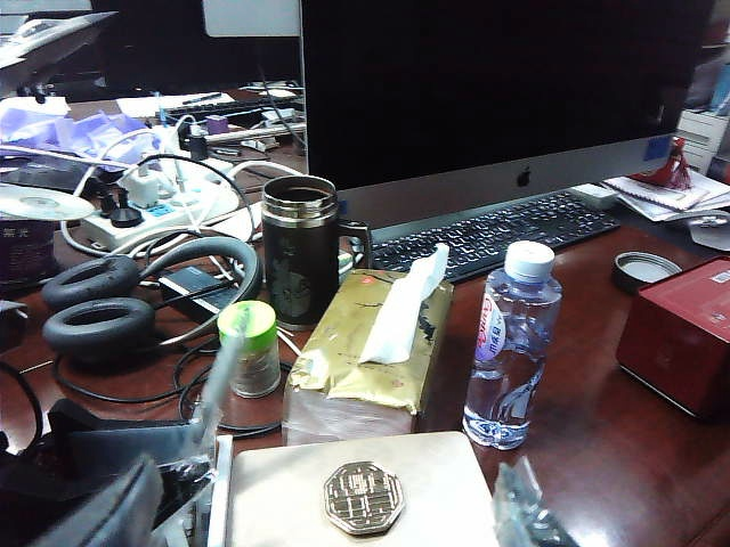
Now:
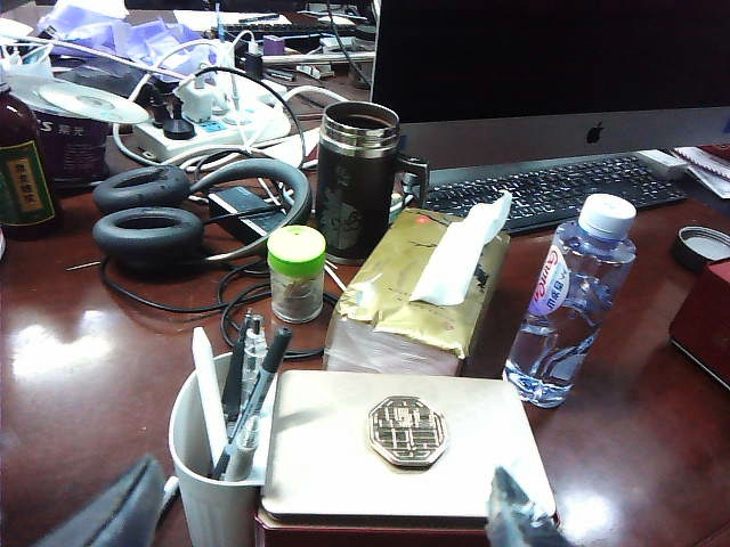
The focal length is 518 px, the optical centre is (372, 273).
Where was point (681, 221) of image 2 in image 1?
[617, 248]
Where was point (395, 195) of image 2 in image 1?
[343, 256]
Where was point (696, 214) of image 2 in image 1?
[630, 240]
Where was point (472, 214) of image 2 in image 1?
[413, 270]
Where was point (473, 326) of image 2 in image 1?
[423, 380]
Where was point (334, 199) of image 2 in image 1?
[282, 270]
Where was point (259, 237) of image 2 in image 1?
[212, 315]
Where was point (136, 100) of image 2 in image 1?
[81, 194]
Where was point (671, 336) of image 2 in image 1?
[619, 362]
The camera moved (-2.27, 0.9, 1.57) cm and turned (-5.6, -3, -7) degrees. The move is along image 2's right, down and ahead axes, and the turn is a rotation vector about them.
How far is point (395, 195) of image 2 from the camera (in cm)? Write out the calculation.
Same point in image 1: (343, 256)
Lens distortion: small
Corrected for the turn = (343, 256) rotated by (5.6, 3, 7) degrees = (375, 203)
Parallax in x = 375 - 395 = -20 px
Pixels from centre = 375 - 372 = 3 px
Depth = (focal length * move right - pixels from centre * move ahead) / parallax = (518 * (-2.27) - 3 * 1.57) / (-20) = (-1175.86 - 4.71) / (-20) = -1180.57 / (-20) = 59.0 cm
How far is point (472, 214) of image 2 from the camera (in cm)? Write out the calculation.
Same point in image 1: (413, 270)
Lens distortion: small
Corrected for the turn = (413, 270) rotated by (5.6, 3, 7) degrees = (444, 226)
Parallax in x = 444 - 472 = -28 px
Pixels from centre = 444 - 372 = 72 px
Depth = (focal length * move right - pixels from centre * move ahead) / parallax = (518 * (-2.27) - 72 * 1.57) / (-28) = (-1175.86 - 113.04) / (-28) = -1288.9 / (-28) = 46.0 cm
